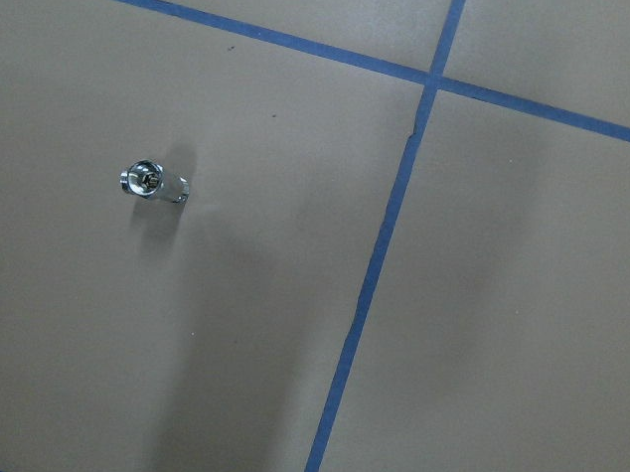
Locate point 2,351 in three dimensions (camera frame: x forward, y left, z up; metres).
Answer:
(0.367, 0.250, -0.092)

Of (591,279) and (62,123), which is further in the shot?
(62,123)

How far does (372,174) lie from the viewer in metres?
0.35

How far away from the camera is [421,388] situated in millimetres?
342

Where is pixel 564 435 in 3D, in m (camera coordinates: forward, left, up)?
(0.333, -0.182, -0.145)

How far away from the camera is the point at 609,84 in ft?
1.12

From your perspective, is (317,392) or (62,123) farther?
(62,123)

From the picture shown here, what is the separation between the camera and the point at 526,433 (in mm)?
335

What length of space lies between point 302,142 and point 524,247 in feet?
0.61

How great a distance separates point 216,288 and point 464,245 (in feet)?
0.63

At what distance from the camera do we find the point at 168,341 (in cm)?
35.8

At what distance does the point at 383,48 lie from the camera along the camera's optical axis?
35.5 cm

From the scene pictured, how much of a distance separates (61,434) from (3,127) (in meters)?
0.25

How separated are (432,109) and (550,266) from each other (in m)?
0.15

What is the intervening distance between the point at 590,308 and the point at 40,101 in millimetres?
458

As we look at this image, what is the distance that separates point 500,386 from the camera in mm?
338

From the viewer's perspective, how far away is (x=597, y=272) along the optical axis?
0.34 metres

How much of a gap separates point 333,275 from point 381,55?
17.4 cm

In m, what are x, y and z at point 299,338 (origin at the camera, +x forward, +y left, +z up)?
(0.350, 0.012, -0.078)

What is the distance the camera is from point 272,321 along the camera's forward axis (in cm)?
35.2

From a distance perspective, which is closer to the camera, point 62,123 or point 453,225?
point 453,225
